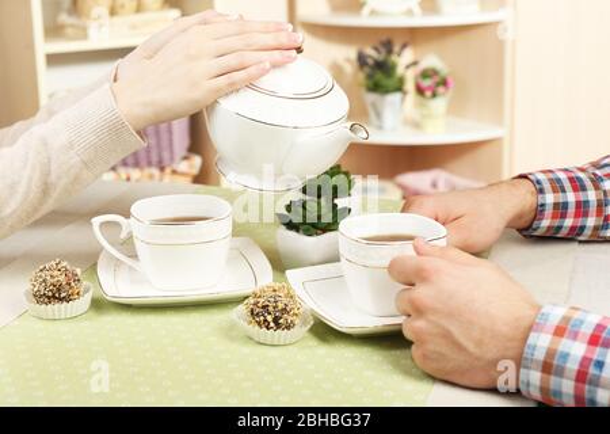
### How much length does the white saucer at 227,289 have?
approximately 0.15 m

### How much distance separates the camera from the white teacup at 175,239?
approximately 1.26 m

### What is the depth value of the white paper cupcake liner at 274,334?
approximately 1.19 m

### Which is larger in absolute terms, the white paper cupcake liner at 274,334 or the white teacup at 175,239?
the white teacup

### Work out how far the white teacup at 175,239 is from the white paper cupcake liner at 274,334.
approximately 0.13 m

